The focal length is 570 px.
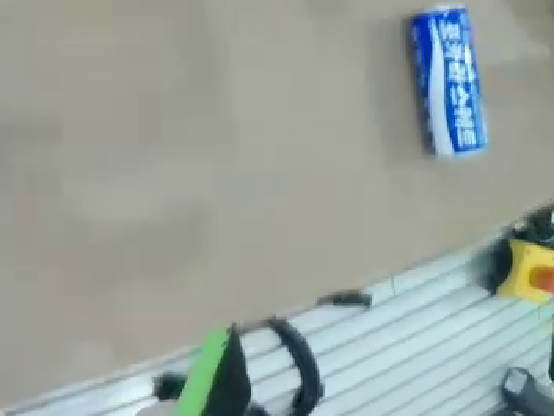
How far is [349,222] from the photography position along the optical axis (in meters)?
0.487

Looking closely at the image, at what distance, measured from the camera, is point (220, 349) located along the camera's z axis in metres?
0.143

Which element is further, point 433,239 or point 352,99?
point 433,239

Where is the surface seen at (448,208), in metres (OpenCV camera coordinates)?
(0.164, 0.001, 0.530)

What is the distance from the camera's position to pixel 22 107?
0.372 meters

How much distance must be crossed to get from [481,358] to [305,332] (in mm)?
288

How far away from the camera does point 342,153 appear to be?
0.477m

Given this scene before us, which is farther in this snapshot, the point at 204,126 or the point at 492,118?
the point at 492,118

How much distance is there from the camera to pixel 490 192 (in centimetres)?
55.1

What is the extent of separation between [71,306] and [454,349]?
523 mm

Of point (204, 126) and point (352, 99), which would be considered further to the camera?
point (352, 99)

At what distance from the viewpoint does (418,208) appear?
1.689ft

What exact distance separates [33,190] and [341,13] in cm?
28.5

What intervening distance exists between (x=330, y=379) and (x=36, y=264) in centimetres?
39.2

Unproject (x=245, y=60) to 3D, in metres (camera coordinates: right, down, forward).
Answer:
(-0.026, -0.114, 0.433)

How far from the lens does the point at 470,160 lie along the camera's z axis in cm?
53.5

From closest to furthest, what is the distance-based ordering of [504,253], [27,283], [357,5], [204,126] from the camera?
[27,283] → [204,126] → [357,5] → [504,253]

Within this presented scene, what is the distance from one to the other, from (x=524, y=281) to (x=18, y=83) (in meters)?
0.633

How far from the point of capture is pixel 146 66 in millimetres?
404

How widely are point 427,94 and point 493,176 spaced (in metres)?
0.133

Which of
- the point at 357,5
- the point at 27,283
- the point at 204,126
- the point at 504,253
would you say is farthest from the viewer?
the point at 504,253

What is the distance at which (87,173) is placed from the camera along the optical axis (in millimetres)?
395

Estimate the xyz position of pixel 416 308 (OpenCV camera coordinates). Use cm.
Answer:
(17.3, 12.8, 69.5)
